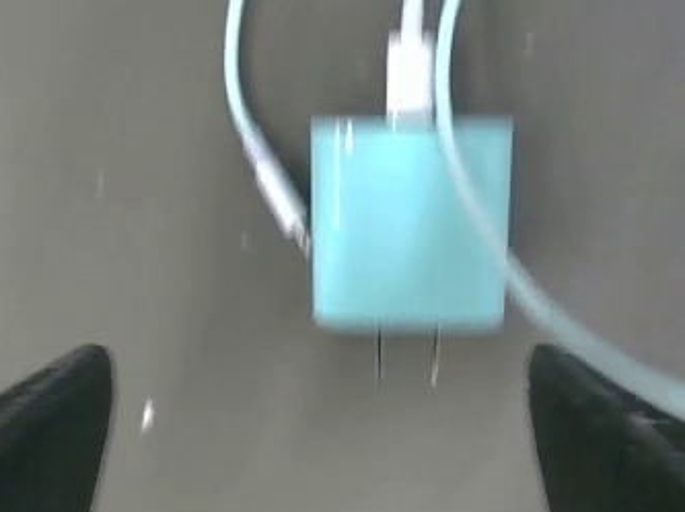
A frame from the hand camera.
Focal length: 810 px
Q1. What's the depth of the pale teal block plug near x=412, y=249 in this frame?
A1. 0.166 metres.

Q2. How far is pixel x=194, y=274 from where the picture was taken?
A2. 0.196 metres.

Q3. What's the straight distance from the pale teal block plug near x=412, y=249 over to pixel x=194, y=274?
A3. 0.059 metres.

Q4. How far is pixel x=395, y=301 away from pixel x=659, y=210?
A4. 0.070 metres.

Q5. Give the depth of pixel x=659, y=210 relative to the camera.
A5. 0.190 metres.

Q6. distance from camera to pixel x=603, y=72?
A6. 0.185 metres.

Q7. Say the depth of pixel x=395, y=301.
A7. 0.168 metres.

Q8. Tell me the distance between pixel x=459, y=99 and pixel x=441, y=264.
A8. 0.043 metres.

